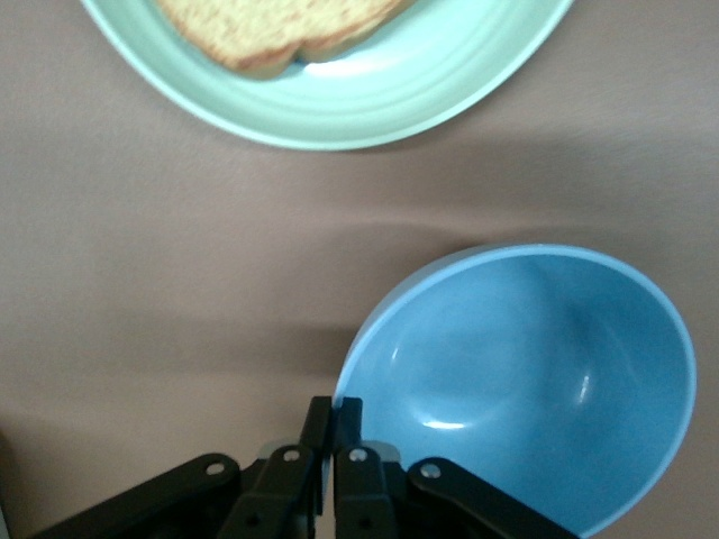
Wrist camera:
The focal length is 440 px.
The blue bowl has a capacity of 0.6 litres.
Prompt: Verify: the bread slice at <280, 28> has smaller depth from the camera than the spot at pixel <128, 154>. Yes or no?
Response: yes

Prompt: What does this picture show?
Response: A black gripper is at the rim of a blue bowl, with a slice of bread on a mint-green plate nearby on a plain greyish-brown surface.

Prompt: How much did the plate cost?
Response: The photo can't show what the plate cost.

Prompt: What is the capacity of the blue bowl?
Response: 0.6 litres

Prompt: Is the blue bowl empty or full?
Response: Empty

